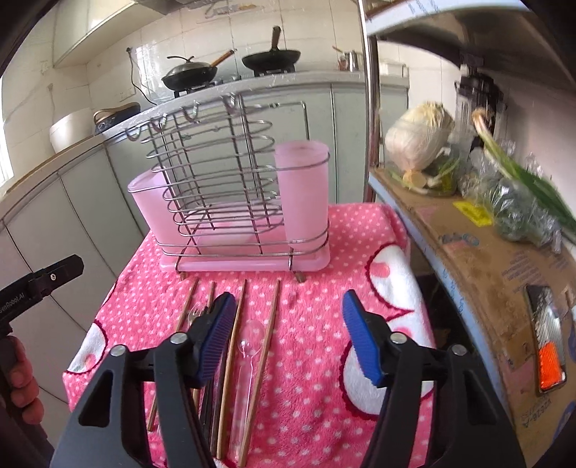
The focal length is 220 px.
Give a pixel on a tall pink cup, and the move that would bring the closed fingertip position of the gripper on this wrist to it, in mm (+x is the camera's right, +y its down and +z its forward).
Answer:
(304, 190), offset (15, -86, 102)

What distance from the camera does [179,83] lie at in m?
0.856

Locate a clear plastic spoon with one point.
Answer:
(248, 345)

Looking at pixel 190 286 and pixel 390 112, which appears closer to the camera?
pixel 190 286

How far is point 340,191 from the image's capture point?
110.2 cm

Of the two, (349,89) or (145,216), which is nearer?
(145,216)

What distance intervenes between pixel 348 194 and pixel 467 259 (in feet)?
2.992

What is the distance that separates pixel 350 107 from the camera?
829 millimetres

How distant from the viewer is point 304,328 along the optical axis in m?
0.242

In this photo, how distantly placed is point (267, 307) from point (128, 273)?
11.30 inches

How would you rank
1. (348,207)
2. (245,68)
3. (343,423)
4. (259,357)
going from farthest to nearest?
1. (245,68)
2. (348,207)
3. (259,357)
4. (343,423)

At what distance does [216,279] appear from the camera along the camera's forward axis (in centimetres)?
32.1

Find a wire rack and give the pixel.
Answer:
(230, 179)

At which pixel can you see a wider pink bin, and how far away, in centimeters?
[151, 205], 26.0 centimeters

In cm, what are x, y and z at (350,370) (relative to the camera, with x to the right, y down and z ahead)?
(6.4, 13.9, 19.6)

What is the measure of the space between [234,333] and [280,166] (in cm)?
19.5

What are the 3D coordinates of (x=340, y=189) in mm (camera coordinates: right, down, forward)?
(258, -246, 1095)

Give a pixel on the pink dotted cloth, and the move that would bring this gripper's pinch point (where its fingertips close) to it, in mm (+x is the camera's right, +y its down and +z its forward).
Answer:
(317,288), offset (36, 31, 160)

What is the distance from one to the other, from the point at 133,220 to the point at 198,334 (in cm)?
136.3

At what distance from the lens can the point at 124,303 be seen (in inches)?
11.24

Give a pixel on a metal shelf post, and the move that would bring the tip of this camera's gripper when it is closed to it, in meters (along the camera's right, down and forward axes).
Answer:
[370, 107], offset (0.194, -0.347, 0.309)

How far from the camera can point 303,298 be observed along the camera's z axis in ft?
0.911

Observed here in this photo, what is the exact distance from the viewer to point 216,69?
89.9cm
